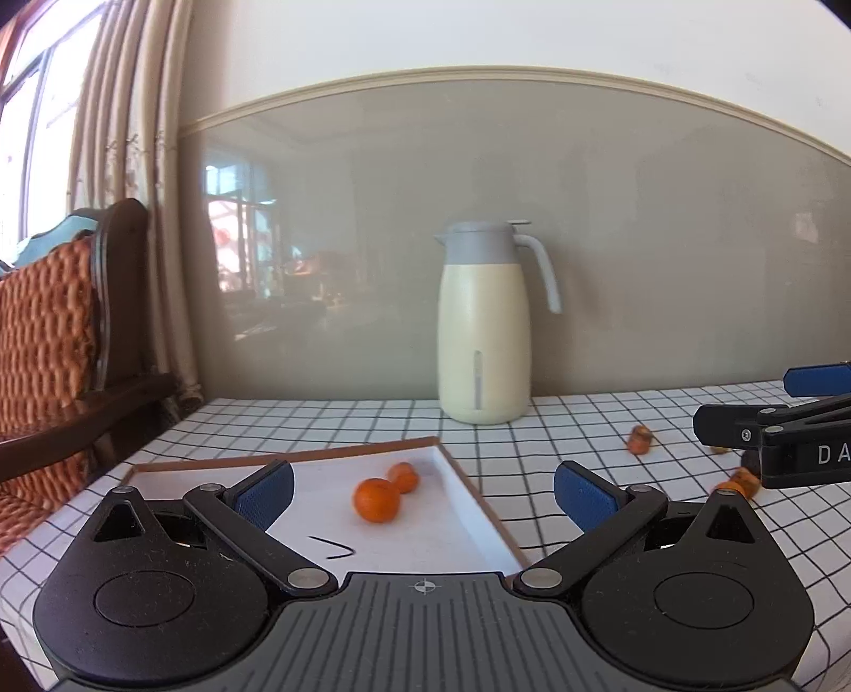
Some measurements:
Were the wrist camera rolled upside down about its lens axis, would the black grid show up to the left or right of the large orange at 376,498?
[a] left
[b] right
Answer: a
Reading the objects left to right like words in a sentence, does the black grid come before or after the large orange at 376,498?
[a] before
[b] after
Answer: b
